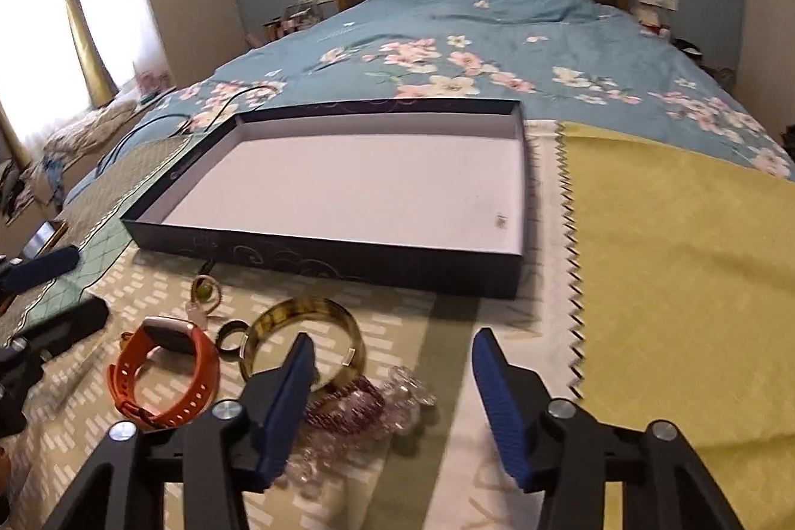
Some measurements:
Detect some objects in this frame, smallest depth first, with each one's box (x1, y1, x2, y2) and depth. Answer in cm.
1. orange smartwatch: [106, 316, 220, 430], 16.7 cm
2. black ring: [215, 320, 249, 359], 19.0 cm
3. gold bangle: [240, 296, 366, 404], 19.1 cm
4. shallow black box: [122, 98, 529, 298], 25.3 cm

